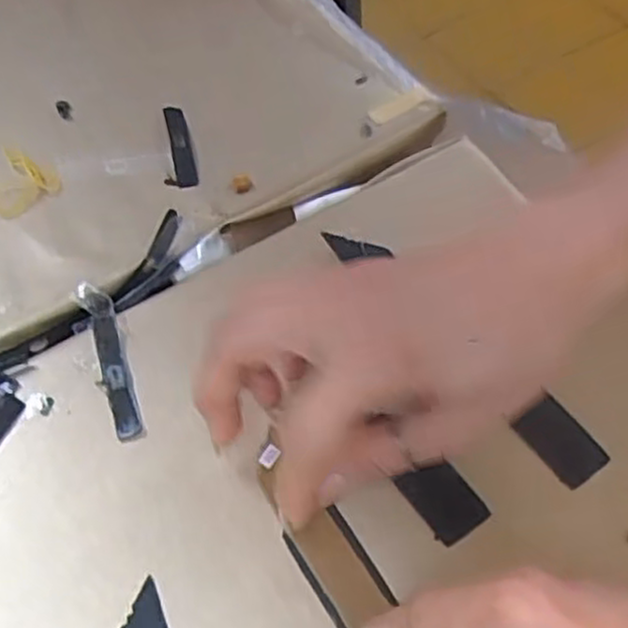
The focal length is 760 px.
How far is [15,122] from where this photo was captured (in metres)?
0.370

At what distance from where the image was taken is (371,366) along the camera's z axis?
0.758 feet

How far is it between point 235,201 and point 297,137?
0.053 m

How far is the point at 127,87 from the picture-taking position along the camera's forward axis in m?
0.391

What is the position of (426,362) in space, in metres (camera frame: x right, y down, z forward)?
(0.034, 0.015, 0.233)

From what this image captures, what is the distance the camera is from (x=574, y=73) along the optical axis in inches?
63.58

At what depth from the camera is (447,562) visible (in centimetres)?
27.4

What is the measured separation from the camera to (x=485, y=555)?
0.277 metres

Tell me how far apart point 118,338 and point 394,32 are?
1433 mm

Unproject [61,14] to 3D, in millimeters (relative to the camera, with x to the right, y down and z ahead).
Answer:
(-141, -167, 416)

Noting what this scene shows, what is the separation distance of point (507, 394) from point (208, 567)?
0.120 m

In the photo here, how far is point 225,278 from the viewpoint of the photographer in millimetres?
337

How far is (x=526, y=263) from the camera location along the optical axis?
252 millimetres

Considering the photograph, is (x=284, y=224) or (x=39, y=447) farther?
(x=284, y=224)

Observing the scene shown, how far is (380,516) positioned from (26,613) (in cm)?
12.8

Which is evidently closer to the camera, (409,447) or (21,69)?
(409,447)

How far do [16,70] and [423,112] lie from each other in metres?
0.212

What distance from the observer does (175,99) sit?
1.264ft

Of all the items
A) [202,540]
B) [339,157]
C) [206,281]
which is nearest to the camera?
[202,540]

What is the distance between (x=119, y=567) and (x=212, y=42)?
28.7 cm

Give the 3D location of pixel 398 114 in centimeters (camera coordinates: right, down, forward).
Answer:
(4.3, -10.2, 39.1)

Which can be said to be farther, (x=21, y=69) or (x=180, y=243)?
(x=21, y=69)

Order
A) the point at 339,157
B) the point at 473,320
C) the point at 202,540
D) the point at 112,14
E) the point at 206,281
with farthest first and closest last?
the point at 112,14 > the point at 339,157 > the point at 206,281 > the point at 202,540 > the point at 473,320
